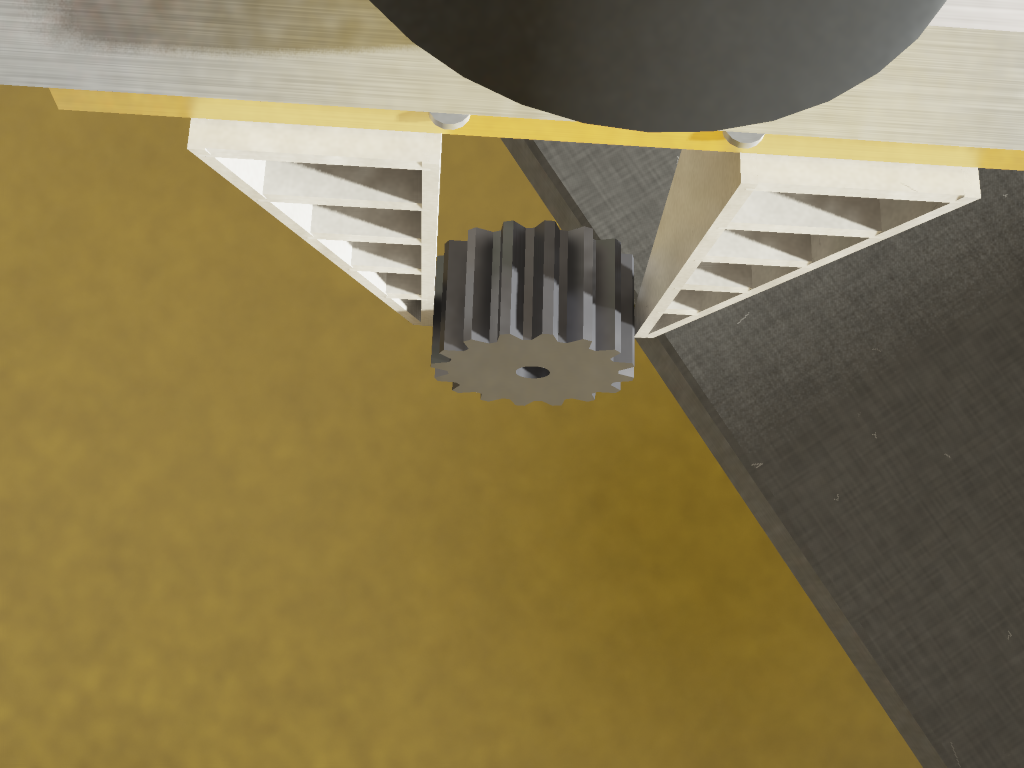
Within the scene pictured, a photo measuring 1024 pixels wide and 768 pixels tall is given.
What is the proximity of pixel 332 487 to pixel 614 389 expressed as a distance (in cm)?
109.8

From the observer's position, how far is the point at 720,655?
1284 millimetres

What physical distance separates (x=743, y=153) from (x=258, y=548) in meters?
1.191

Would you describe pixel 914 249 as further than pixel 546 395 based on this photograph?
Yes

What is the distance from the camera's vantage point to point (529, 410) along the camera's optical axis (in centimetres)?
133.0

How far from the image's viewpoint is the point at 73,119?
1.386m

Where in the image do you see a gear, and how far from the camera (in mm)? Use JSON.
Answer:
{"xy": [534, 314], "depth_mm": 216}

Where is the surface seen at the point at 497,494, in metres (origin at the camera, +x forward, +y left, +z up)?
(1.313, 0.014, -0.110)

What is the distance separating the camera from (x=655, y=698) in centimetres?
127.5

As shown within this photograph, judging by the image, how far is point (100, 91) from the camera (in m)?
0.148

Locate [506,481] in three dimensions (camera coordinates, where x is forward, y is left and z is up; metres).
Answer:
(1.315, 0.006, -0.098)

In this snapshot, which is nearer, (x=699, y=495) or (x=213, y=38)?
(x=213, y=38)

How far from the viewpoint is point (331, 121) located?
152 millimetres

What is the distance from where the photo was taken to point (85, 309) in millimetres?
1345

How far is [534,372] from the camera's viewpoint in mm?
233

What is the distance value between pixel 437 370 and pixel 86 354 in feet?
3.871

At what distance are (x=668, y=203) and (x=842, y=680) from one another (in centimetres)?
116.1
